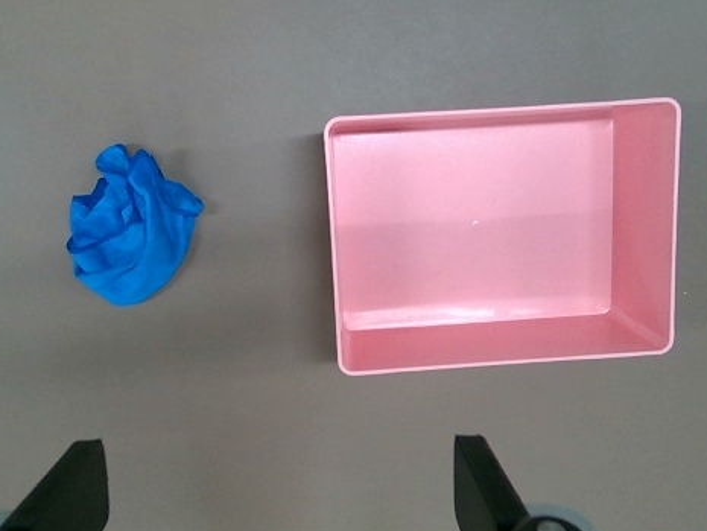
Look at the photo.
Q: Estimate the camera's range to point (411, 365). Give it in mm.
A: 581 mm
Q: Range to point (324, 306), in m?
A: 0.643 m
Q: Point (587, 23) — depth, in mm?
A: 597 mm
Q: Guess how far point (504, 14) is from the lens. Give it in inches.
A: 23.2 in
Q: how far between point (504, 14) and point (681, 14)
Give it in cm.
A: 18.3 cm
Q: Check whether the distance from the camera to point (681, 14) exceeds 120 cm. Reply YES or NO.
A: NO
